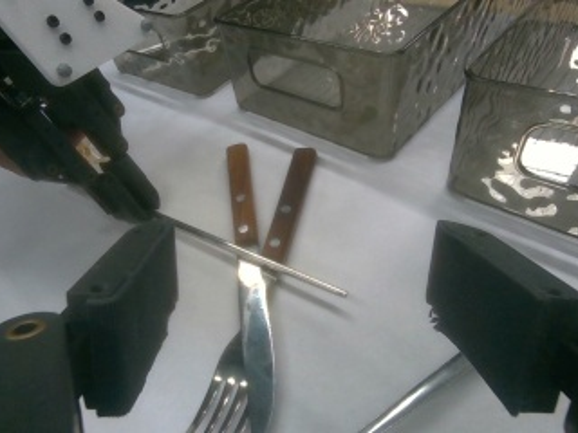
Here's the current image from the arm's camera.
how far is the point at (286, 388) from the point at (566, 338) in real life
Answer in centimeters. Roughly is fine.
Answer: ~13 centimeters.
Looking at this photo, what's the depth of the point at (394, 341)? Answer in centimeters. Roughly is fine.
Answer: ~19 centimeters.
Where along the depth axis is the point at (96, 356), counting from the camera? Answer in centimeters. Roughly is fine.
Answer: ~7 centimeters.
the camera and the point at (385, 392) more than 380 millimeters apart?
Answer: No.
